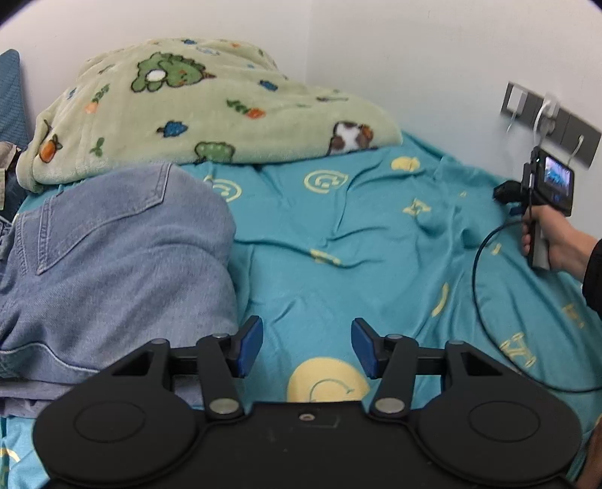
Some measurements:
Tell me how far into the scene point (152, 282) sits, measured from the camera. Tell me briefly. 0.146 meters from the camera.
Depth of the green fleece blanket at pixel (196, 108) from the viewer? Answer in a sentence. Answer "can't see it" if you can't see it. I'd say 0.454 meters.
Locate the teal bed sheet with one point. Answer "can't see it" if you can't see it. (358, 244)
